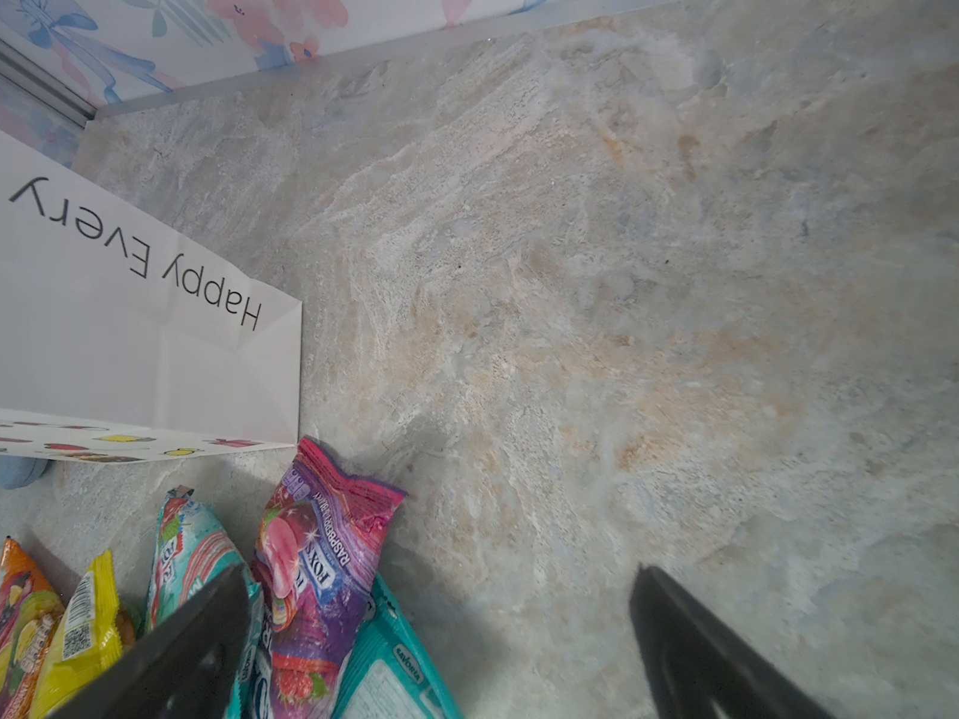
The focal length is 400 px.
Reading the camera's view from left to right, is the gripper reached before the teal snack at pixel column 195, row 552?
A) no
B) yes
A) no
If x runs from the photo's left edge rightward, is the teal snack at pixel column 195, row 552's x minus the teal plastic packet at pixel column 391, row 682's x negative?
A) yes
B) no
A) yes
